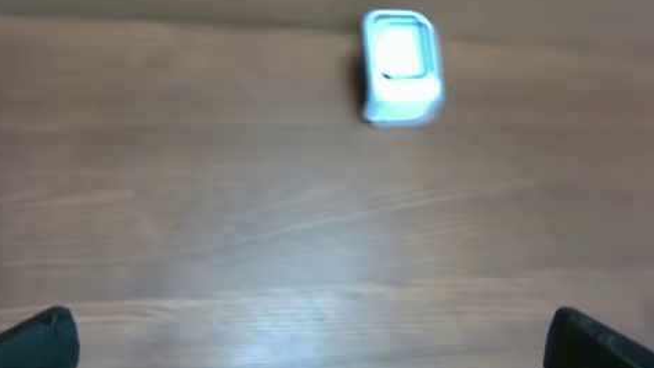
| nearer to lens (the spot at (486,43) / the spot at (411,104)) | The spot at (411,104) |
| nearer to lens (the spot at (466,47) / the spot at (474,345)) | The spot at (474,345) |
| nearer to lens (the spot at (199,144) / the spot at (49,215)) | The spot at (49,215) |
